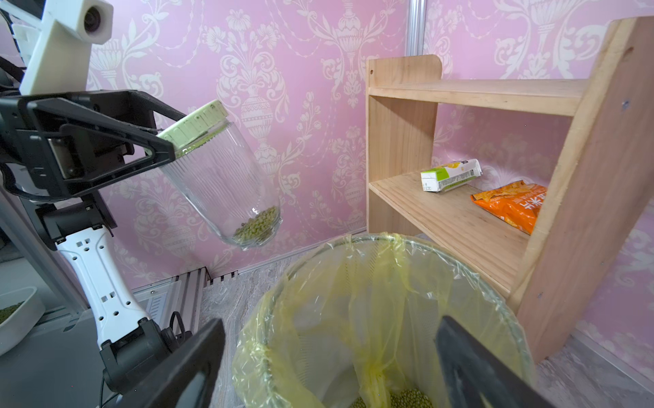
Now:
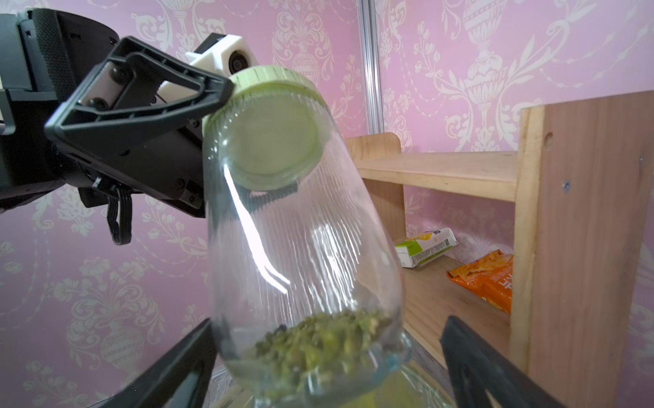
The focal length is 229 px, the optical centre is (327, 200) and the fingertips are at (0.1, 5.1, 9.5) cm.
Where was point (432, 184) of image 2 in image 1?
[489, 102]
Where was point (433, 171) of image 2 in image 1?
[491, 92]
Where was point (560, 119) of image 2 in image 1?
[645, 34]
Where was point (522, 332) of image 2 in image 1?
[545, 227]
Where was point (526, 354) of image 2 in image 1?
[543, 244]
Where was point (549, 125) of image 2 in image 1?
[634, 39]
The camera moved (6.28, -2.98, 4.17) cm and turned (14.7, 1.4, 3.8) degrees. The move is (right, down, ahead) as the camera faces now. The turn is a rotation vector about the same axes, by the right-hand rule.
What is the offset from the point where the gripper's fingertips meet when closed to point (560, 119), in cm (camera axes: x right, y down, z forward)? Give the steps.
In image 1: (645, 34)
Lens distortion: small, but non-square pixels can throw off triangulation
Depth by eye ≈ 15.7 cm
Right of the camera ≈ 16.0 cm
Down from the camera ≈ -5.2 cm
Offset = (right, down, depth) - fingertips = (16.0, -5.2, 15.7) - (0.1, 5.1, 9.5) = (15.9, -10.3, 6.2) cm
Between the fingers? no
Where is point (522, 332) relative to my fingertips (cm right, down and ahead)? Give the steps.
In image 1: (545, 227)
Lens distortion: small, but non-square pixels can throw off triangulation
Depth by eye ≈ 18.9 cm
Right of the camera ≈ 16.1 cm
Down from the camera ≈ 10.2 cm
Offset = (right, down, depth) - fingertips = (16.1, 10.2, 18.9) - (0.1, 5.1, 9.5) = (16.0, 5.1, 9.4) cm
Between the fingers? no
